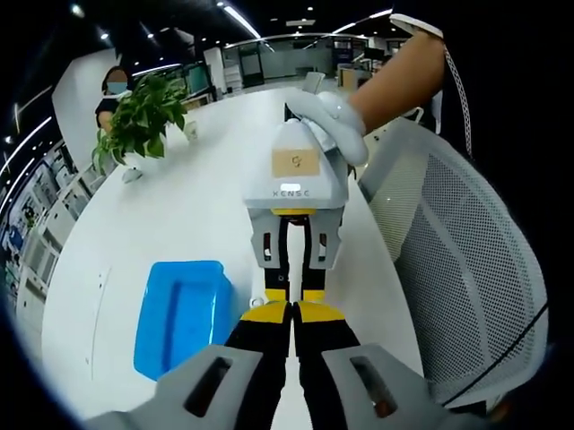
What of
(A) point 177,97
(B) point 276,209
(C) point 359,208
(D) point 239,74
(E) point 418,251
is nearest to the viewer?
(B) point 276,209

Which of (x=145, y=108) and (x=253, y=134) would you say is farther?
(x=253, y=134)

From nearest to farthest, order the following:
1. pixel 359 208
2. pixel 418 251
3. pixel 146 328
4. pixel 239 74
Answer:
pixel 146 328
pixel 418 251
pixel 359 208
pixel 239 74

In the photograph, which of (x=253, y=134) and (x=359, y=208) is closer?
(x=359, y=208)

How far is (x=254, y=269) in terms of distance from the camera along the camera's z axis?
264 mm

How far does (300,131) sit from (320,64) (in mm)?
6265

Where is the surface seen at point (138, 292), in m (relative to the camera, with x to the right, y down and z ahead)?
(-0.274, 0.138, 0.238)

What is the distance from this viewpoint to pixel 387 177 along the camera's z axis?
1.053 ft

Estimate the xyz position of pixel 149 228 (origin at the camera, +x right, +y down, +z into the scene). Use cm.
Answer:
(-32.5, 3.0, 34.7)

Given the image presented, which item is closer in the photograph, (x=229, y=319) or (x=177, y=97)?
(x=229, y=319)

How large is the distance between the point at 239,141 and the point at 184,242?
0.413m

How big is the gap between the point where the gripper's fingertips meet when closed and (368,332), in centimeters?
13.8

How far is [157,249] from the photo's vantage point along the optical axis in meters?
0.304

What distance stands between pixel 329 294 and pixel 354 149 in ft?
0.626

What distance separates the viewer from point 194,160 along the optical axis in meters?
0.543

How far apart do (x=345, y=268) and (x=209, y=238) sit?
231 mm

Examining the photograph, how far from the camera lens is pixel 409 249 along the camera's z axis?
0.892ft

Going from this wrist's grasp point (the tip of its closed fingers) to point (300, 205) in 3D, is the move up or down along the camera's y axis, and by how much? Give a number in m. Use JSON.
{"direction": "up", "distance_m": 0.064}

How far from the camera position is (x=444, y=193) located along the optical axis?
20.2 centimetres

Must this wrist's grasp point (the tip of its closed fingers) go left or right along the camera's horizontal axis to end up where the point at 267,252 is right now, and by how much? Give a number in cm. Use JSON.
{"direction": "left", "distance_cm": 2.5}

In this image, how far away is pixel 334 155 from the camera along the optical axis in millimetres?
112

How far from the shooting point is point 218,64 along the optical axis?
13.161 ft

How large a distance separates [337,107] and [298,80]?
20.141 feet

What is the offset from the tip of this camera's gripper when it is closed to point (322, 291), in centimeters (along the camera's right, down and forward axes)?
(2.7, 1.4, 5.5)

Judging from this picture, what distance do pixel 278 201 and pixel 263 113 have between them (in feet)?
2.843

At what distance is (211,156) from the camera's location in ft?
1.776

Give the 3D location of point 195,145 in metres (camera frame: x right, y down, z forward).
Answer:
(-0.371, -0.276, 0.640)
